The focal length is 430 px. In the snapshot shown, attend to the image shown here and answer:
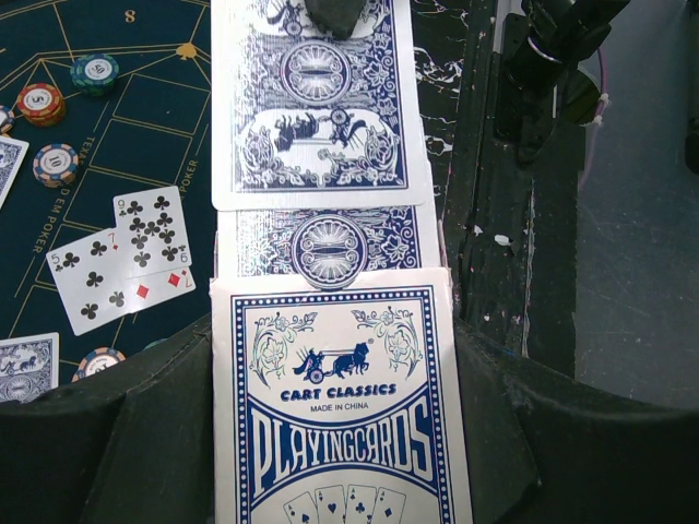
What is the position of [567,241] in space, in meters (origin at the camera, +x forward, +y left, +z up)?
(0.476, -0.253, 0.027)

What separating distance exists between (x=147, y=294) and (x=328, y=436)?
34.2 cm

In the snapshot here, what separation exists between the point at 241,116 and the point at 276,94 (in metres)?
0.013

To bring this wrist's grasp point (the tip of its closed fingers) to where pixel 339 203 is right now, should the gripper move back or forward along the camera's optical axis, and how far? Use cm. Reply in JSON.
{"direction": "back", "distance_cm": 2.5}

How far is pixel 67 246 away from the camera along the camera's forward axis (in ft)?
1.326

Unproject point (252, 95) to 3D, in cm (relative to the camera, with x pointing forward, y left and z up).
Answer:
(13.1, 2.7, 5.2)

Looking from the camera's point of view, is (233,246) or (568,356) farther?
(568,356)

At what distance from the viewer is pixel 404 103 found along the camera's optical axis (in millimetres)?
134

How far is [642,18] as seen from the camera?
0.604m

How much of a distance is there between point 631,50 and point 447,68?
27.6cm

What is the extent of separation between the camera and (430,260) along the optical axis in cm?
12.1

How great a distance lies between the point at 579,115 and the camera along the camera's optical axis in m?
0.535

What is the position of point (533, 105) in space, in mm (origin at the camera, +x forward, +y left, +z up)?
(522, -236, 197)

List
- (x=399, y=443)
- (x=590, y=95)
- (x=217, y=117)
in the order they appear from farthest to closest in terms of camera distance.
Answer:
(x=590, y=95) > (x=217, y=117) > (x=399, y=443)

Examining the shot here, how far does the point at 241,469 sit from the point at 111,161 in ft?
1.431

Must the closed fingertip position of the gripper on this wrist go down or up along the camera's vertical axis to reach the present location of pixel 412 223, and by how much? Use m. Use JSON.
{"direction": "up", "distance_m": 0.030}

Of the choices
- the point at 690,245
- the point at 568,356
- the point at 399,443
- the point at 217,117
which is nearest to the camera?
the point at 399,443

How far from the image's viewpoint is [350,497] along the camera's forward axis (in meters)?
0.104

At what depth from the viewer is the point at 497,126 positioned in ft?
1.684

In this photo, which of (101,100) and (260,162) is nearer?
(260,162)

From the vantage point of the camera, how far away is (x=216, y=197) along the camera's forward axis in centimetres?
12.3

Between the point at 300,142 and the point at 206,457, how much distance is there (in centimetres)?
9.2

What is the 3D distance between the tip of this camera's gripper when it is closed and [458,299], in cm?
32.2

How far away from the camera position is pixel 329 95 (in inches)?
5.23

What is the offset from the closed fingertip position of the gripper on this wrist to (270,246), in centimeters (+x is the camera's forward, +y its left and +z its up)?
(-3.0, 1.8, 2.4)

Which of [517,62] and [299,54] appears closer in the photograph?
[299,54]

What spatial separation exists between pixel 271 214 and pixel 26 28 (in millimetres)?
542
